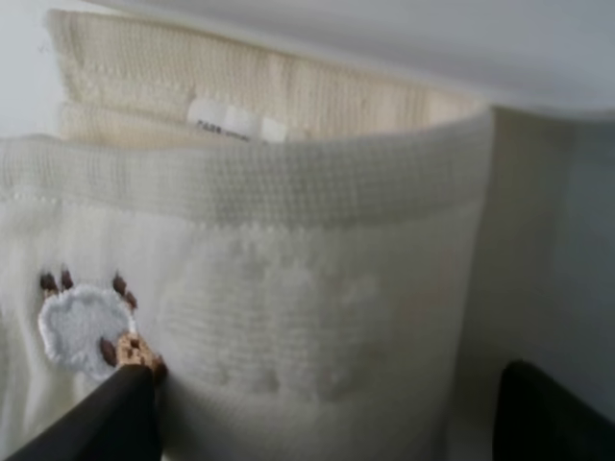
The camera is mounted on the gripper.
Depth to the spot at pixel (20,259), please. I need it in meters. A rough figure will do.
Somewhere near 0.14m.
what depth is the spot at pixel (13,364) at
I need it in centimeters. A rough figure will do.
Somewhere near 14cm.
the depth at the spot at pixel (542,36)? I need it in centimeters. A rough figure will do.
It's roughly 10cm from the lens.
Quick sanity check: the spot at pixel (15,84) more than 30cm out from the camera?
no
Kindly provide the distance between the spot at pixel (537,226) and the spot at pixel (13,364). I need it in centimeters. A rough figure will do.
I'd say 12cm.
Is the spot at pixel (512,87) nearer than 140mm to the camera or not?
yes
